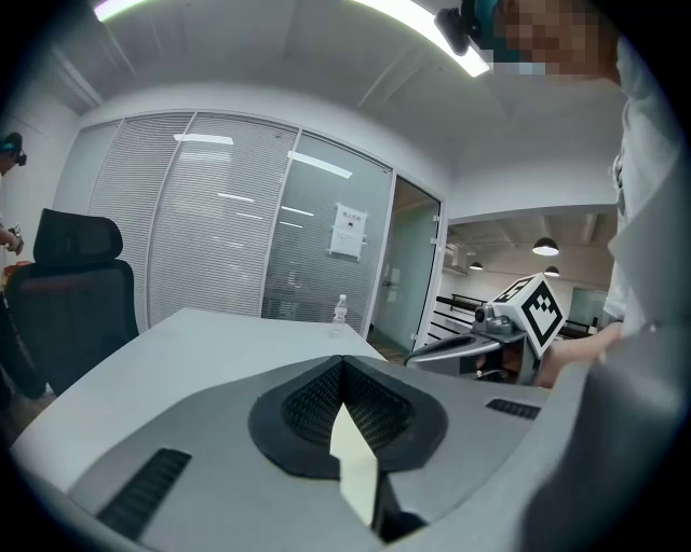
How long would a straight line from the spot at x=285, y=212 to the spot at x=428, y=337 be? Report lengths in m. 2.46m
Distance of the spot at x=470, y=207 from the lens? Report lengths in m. 1.78m
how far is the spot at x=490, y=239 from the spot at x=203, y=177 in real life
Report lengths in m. 4.67m
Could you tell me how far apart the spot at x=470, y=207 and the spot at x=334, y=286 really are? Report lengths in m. 2.10m
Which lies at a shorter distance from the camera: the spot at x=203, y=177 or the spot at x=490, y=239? The spot at x=203, y=177
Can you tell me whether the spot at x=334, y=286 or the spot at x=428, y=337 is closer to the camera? The spot at x=334, y=286
